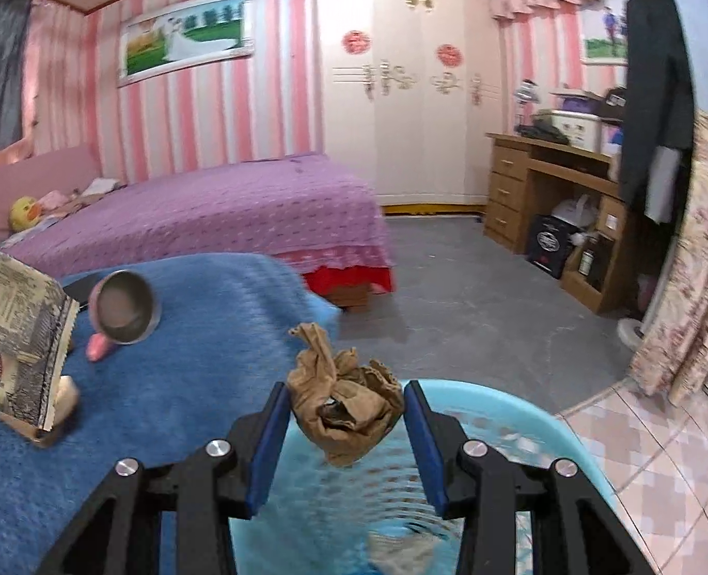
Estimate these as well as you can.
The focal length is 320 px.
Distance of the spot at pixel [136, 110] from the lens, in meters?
2.09

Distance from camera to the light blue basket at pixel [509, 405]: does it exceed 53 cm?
No.

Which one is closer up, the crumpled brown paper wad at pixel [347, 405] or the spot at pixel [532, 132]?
crumpled brown paper wad at pixel [347, 405]

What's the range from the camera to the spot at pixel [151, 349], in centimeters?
26

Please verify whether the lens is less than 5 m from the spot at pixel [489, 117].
Yes.

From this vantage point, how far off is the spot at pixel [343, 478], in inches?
10

